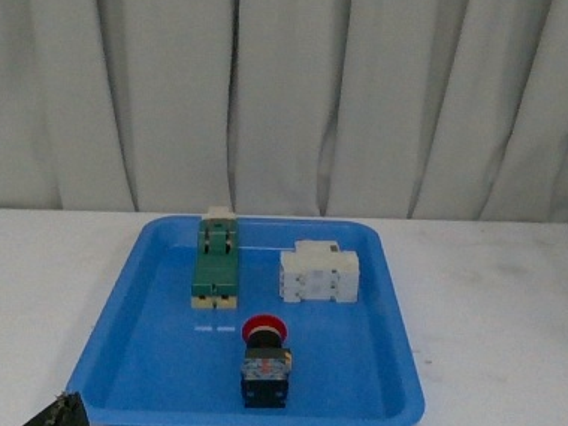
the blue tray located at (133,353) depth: 520 mm
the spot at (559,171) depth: 744 mm
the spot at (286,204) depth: 771 mm
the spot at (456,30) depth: 672 mm
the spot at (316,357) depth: 524 mm
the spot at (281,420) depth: 423 mm
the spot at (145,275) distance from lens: 614 mm
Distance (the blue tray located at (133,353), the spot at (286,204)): 316 mm
